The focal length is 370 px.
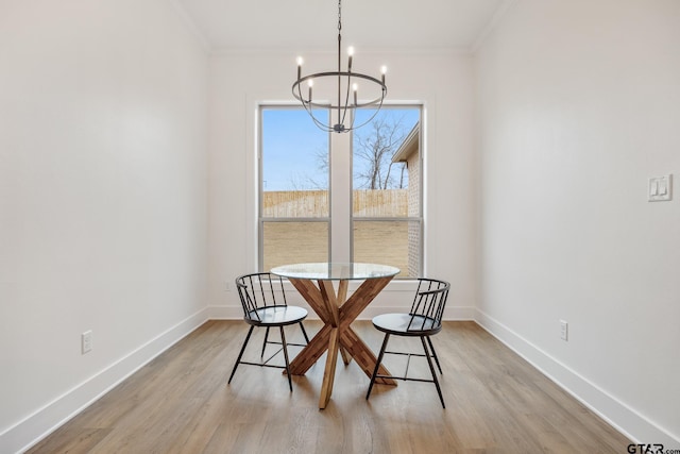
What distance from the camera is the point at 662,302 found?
1758 millimetres

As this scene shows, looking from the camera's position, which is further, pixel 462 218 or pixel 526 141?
pixel 462 218

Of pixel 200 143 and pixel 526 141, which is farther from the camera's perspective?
pixel 200 143

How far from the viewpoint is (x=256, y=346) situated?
324 cm

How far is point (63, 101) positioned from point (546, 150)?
3140mm

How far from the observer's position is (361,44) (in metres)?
4.11

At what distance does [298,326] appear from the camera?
12.8 feet

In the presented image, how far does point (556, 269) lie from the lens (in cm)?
262

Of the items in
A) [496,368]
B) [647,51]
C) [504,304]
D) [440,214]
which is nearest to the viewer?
[647,51]

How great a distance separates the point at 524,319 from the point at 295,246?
8.35 feet

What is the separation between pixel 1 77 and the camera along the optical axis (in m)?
1.70

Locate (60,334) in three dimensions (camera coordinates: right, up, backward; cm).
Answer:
(-154, -59, -205)

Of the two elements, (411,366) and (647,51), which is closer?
(647,51)

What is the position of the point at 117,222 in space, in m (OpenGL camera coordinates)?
(-1.53, 0.03, -2.55)

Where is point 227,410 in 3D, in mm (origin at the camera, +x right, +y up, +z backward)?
(-650, -1066, -2154)

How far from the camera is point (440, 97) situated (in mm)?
4270

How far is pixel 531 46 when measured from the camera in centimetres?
299

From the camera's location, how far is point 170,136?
131 inches

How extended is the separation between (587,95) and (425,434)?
2.20 metres

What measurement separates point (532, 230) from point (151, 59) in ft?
11.0

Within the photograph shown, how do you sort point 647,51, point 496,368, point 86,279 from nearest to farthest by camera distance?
point 647,51 < point 86,279 < point 496,368

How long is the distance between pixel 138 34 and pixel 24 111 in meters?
1.35

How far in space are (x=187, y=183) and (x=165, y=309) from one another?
124 centimetres
